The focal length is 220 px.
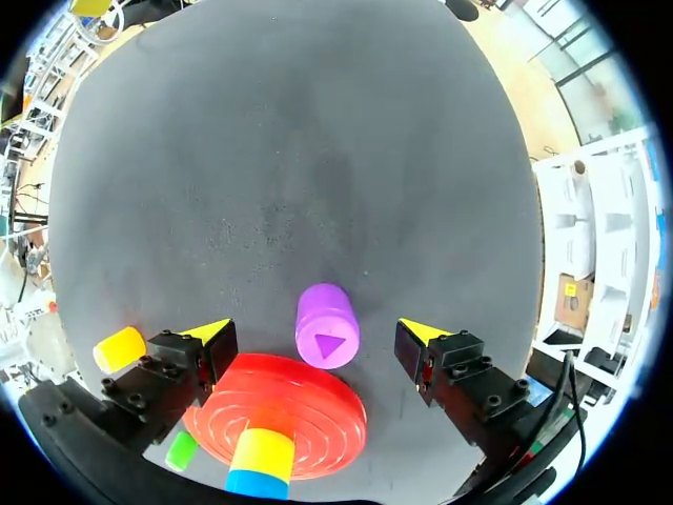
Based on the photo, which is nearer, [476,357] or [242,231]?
[476,357]

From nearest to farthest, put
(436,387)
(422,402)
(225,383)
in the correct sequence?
1. (436,387)
2. (225,383)
3. (422,402)

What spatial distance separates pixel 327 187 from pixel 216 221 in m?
0.081

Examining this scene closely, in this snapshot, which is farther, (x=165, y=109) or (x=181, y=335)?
(x=165, y=109)

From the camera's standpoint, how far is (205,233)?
0.471ft

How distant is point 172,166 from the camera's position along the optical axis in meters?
0.142

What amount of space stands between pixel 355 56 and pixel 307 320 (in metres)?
0.205

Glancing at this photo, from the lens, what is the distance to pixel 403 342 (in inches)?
3.67

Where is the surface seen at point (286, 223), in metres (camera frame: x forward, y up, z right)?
(0.144, 0.015, -0.024)

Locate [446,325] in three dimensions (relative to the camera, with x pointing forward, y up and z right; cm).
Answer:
(14.6, -6.2, 9.5)

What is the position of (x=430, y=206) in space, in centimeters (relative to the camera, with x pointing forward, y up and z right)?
(14.4, 2.8, 7.5)

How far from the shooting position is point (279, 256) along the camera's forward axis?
14.4cm

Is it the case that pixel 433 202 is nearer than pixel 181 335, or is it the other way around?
pixel 181 335

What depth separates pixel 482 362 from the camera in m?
0.056

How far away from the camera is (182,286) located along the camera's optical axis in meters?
0.144

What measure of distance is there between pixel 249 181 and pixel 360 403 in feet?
0.616

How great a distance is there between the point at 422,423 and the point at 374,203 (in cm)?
21.0

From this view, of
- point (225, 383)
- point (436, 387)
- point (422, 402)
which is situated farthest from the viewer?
point (422, 402)

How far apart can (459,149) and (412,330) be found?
0.473ft

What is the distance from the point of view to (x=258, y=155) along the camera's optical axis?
142 millimetres

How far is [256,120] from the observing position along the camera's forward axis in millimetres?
141

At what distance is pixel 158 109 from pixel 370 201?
217mm

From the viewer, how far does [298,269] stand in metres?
0.144
